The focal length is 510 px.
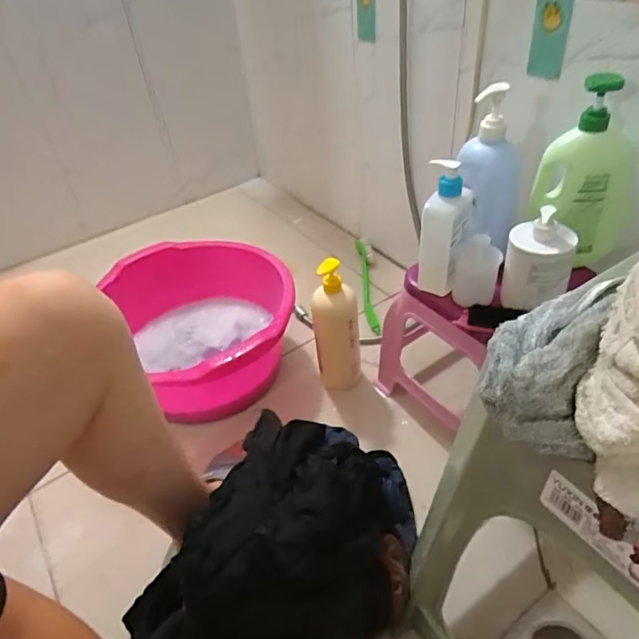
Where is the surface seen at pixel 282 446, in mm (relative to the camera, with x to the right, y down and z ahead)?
(-46, 160, 639)

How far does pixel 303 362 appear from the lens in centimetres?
107.6

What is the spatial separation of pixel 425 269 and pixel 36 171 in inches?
47.23

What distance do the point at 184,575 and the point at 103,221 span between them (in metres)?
1.227

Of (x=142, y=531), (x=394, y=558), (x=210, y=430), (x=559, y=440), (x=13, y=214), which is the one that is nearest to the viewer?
(x=559, y=440)

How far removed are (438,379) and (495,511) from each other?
2.109ft

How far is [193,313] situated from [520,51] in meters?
0.768

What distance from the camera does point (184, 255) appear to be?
1.050m

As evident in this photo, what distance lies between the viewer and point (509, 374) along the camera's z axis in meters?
0.276

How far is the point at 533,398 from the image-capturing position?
0.919ft

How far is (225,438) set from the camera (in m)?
0.899

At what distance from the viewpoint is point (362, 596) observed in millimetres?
559

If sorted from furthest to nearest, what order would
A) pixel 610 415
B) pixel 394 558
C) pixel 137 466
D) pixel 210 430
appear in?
pixel 210 430
pixel 394 558
pixel 137 466
pixel 610 415

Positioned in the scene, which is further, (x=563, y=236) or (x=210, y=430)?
(x=210, y=430)

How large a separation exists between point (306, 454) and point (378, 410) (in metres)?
0.383

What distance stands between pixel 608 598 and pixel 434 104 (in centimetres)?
88.5

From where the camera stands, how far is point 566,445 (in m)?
0.283

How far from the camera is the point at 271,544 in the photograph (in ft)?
1.702

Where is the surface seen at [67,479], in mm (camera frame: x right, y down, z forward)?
(-401, 256, 824)

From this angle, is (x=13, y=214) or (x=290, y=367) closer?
(x=290, y=367)

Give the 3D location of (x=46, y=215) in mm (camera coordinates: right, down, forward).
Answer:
(-756, -288, 1427)

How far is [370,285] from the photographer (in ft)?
4.116

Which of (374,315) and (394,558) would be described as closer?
(394,558)
